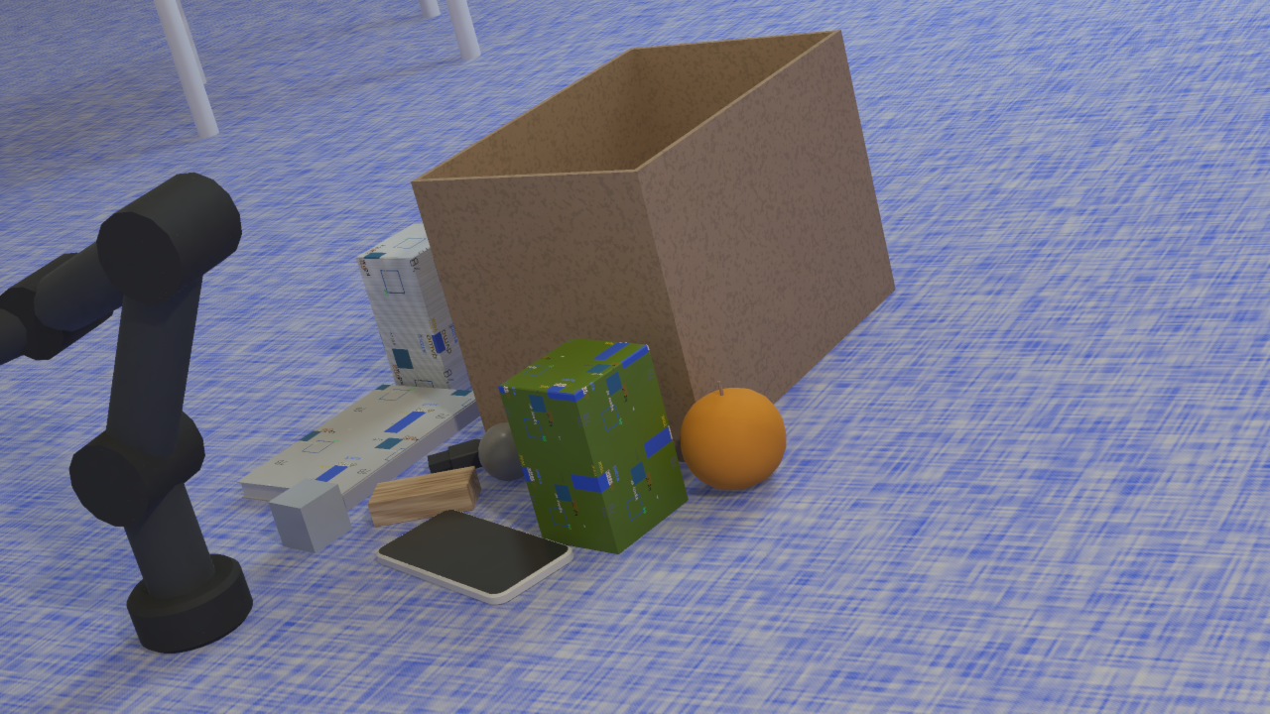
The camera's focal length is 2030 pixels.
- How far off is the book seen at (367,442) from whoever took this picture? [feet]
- The camera sees the book seen at (367,442) at a depth of 5.2 ft.
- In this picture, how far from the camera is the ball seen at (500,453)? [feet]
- The distance between the camera and the ball seen at (500,453) comes out to 4.8 ft.
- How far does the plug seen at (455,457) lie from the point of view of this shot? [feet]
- The estimated depth of the plug seen at (455,457) from the camera is 5.0 ft.
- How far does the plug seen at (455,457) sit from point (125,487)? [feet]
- Point (125,487) and the plug seen at (455,457) are 0.9 ft apart.
